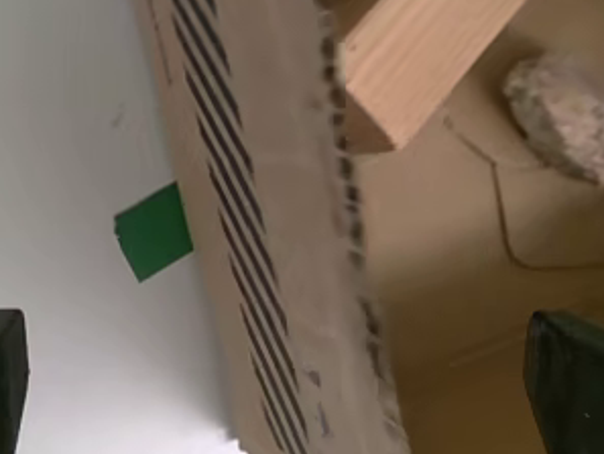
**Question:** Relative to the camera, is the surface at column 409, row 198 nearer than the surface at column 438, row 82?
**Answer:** No

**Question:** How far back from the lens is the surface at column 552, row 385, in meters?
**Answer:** 0.104m, roughly.

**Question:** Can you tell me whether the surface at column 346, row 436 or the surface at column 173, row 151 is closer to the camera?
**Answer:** Going with the surface at column 346, row 436.

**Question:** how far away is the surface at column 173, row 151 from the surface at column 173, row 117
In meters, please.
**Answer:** Around 0.018m, point to point.

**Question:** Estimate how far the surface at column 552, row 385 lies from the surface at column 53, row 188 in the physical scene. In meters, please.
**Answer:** Roughly 0.239m.

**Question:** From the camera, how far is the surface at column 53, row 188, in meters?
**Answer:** I'd estimate 0.303m.

